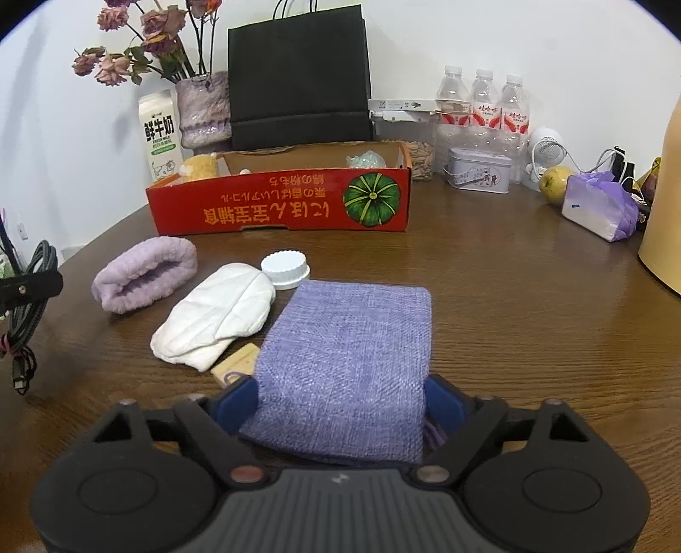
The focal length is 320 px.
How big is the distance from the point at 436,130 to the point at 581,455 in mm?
549

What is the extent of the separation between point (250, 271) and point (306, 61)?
0.417 metres

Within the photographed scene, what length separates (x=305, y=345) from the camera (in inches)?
6.36

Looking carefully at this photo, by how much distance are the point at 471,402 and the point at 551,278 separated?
0.226 m

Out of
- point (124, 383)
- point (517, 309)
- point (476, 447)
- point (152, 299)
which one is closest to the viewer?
point (476, 447)

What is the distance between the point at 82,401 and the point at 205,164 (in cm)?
34.2

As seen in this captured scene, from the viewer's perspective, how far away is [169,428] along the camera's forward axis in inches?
3.02

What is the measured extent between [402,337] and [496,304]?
0.106 metres

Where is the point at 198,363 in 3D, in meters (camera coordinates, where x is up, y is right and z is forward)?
(-0.035, -0.088, 0.179)

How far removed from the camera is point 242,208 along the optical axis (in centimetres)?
33.6

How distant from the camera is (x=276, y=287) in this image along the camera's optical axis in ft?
0.813

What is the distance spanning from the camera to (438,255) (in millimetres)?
287

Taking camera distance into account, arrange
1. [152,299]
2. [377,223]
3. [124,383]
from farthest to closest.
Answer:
[377,223]
[152,299]
[124,383]

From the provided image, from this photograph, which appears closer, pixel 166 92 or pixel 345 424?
pixel 345 424

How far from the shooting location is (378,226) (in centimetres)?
33.0

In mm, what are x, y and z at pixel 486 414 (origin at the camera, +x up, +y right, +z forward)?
(-30, 41, 79)

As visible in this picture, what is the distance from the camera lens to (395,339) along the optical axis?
0.164 m

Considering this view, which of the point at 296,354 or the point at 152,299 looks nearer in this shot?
the point at 296,354

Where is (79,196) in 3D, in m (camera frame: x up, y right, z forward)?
(0.376, -0.893, 0.750)

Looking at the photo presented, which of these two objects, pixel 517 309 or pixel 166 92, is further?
pixel 166 92

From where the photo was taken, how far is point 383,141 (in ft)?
1.543

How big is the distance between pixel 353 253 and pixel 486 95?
1.557 ft

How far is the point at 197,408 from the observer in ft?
0.266
